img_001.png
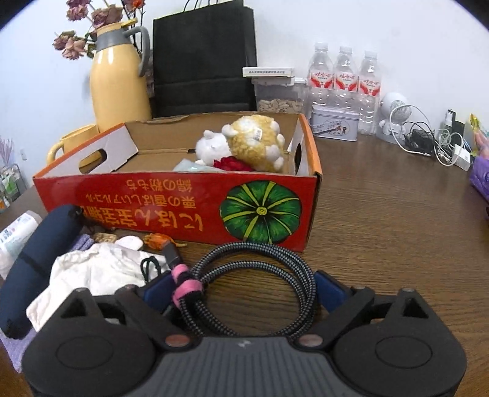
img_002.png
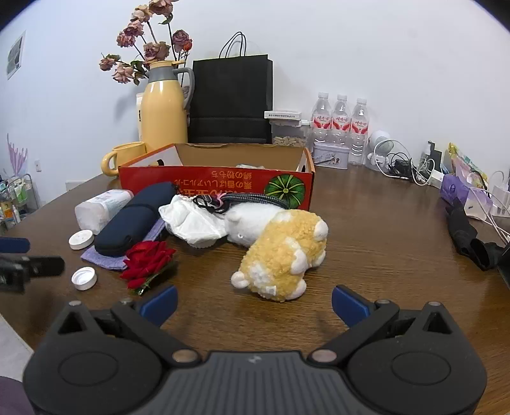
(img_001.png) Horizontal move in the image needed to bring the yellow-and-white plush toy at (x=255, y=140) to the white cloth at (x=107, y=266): left.
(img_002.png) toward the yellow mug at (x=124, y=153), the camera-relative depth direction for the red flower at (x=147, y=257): farther
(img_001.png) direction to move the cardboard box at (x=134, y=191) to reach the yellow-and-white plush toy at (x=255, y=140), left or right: right
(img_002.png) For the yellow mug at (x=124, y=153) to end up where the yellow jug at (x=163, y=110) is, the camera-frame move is 9.3 centimeters right, 12.6 centimeters up and 2.2 centimeters forward.
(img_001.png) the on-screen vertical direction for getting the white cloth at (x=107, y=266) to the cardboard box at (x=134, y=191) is up
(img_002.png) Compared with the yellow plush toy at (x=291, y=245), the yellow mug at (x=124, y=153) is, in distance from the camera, farther.
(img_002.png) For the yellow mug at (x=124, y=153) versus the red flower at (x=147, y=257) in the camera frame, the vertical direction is up.
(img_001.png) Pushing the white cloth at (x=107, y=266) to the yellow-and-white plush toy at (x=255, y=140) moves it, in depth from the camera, farther
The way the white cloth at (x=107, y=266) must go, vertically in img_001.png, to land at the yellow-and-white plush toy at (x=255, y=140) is up.
